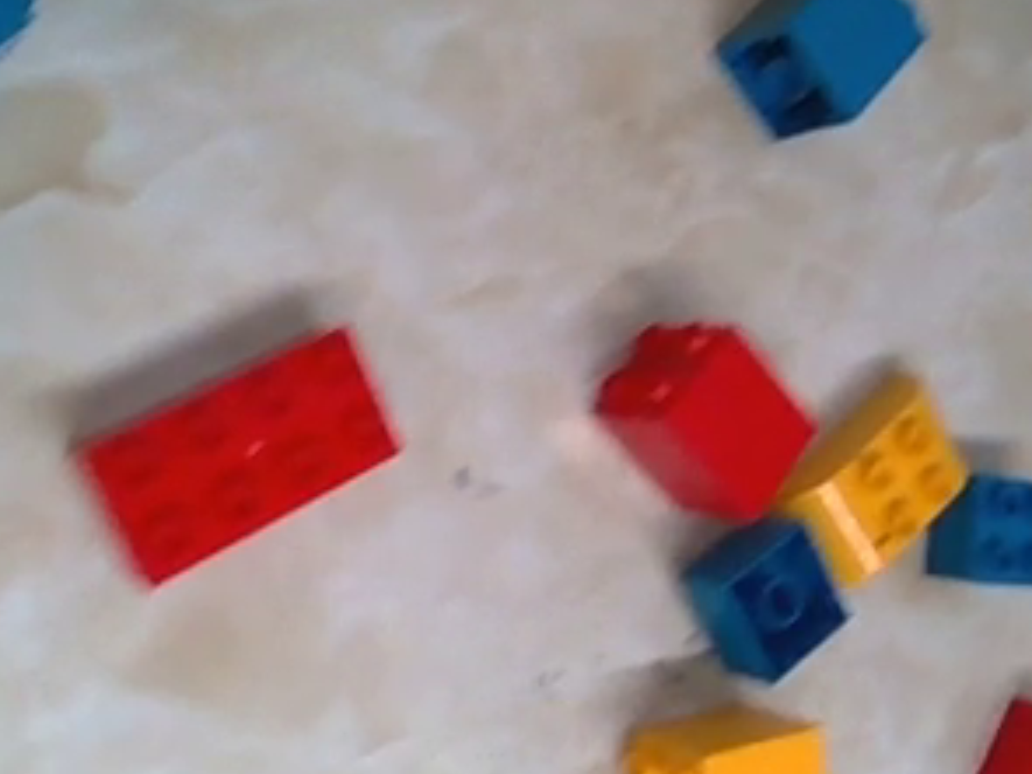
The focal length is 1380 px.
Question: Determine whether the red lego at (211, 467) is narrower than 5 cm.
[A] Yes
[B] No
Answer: [A]

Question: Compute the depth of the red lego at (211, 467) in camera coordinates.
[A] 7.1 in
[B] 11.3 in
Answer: [B]

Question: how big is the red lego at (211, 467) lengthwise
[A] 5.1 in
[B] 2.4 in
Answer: [B]

